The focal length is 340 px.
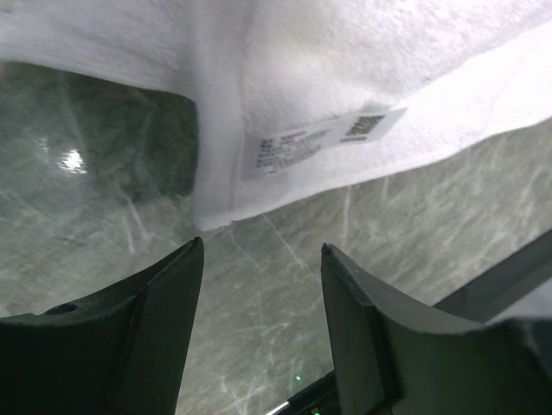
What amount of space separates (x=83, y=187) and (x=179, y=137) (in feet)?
0.155

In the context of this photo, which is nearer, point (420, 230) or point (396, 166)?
point (396, 166)

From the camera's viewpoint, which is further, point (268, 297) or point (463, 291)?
point (463, 291)

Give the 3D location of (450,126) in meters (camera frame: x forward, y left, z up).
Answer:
(0.220, -0.114, 0.053)

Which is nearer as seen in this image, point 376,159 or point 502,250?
point 376,159

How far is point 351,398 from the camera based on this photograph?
0.094 metres

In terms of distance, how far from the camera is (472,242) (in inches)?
12.60

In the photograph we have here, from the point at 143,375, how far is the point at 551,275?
1.783 ft

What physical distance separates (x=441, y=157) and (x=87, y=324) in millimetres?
223

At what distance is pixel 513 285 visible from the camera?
41.0 centimetres

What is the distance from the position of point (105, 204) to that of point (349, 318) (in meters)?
0.121

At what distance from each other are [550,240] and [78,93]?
480mm

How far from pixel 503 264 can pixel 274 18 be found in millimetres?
392

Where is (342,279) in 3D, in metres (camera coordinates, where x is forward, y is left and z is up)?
(0.107, -0.021, -0.023)

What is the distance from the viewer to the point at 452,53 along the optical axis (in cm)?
13.4

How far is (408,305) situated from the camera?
8.3 centimetres

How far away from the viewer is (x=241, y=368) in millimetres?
276

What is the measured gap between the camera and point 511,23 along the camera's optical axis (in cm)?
13.4

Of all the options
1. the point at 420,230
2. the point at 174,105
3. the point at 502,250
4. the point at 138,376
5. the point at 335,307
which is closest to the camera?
the point at 138,376

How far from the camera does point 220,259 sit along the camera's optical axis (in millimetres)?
203

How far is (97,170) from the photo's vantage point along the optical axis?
0.482 feet

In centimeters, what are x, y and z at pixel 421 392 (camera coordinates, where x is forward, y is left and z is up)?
(5.8, -2.5, -3.2)

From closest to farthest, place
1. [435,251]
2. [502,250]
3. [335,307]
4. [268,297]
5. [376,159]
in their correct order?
[335,307] < [376,159] < [268,297] < [435,251] < [502,250]
